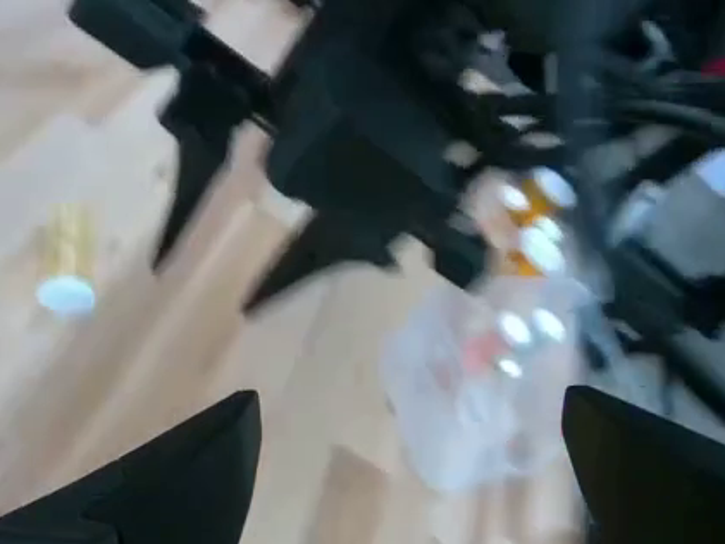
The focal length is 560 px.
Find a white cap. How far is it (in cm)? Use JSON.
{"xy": [64, 293], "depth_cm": 30.0}
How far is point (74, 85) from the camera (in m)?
0.392
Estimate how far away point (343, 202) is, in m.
0.165
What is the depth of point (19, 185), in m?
0.332
